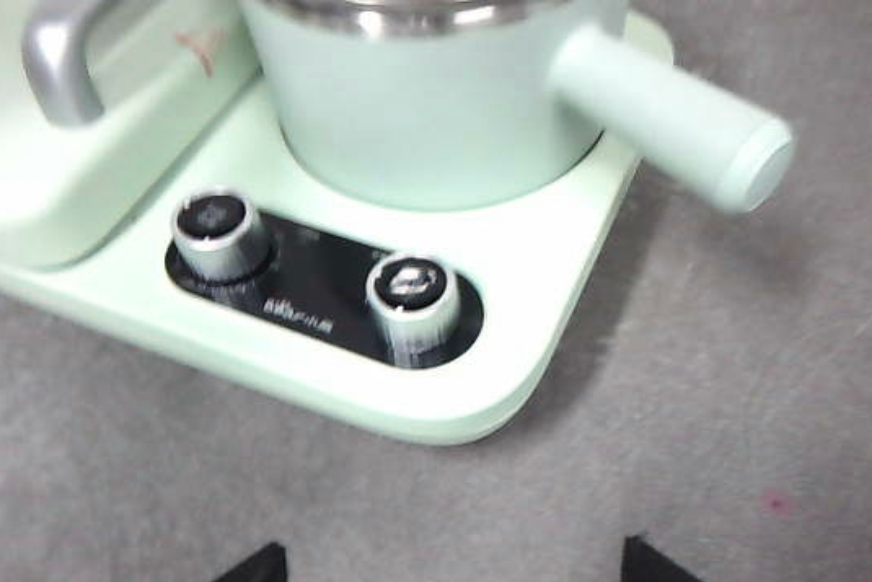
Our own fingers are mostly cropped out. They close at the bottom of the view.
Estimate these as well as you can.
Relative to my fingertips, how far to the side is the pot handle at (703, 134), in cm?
Right by 7.9 centimeters.
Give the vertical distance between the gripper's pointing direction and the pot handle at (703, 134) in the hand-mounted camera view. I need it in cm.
Up by 6.3 centimeters.
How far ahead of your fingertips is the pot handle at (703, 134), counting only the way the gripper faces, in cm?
14.0 centimeters.
